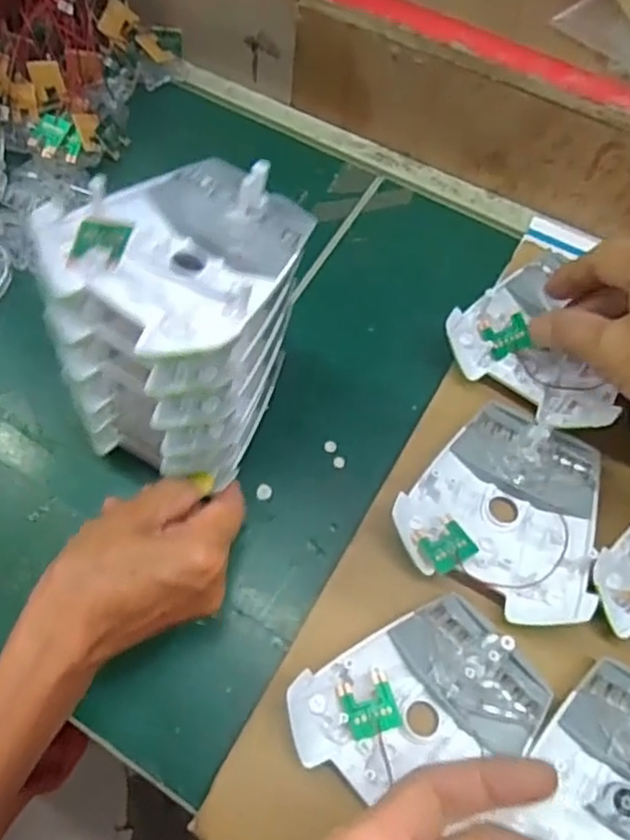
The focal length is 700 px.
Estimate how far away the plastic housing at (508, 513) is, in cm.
37.4
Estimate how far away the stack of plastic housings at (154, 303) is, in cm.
35.9
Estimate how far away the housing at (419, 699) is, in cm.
32.9
